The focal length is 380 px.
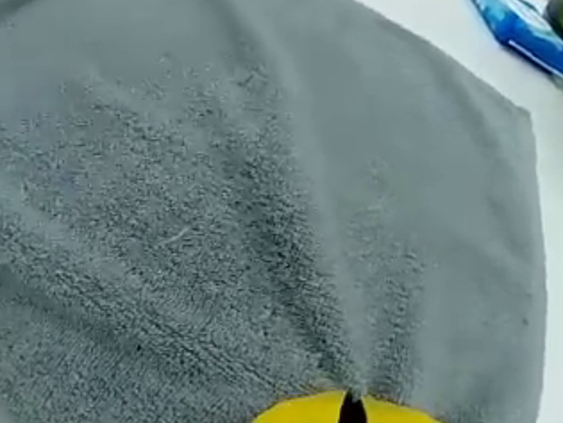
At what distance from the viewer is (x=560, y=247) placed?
0.19 meters

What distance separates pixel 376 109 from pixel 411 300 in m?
0.10

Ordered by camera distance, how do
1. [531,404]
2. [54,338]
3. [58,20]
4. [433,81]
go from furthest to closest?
1. [433,81]
2. [58,20]
3. [531,404]
4. [54,338]

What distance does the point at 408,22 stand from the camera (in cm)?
28.0

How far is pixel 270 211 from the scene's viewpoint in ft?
0.45

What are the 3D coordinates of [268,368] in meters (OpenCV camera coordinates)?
(-0.005, 0.049, 0.110)

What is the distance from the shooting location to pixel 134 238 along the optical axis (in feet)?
0.40

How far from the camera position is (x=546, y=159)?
234 millimetres

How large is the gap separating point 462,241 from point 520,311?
0.04 meters

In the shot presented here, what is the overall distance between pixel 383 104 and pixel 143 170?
0.13m

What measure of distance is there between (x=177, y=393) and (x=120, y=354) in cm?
2.1

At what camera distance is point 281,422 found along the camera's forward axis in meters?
0.09

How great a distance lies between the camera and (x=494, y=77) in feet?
0.91

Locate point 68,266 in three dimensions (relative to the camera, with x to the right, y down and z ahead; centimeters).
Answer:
(-7.0, 1.7, 10.9)

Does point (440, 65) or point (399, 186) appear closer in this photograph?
point (399, 186)

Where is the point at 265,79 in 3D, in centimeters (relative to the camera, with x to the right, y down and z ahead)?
(-0.9, -6.3, 17.2)

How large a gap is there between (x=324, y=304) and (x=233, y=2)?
0.17 m

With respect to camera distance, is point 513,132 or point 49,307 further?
point 513,132

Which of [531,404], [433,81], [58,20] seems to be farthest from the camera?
[433,81]

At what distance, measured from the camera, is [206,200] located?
0.13 meters

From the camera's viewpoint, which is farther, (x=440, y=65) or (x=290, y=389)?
(x=440, y=65)

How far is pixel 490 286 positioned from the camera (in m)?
0.14

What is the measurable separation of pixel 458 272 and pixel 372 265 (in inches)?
1.59
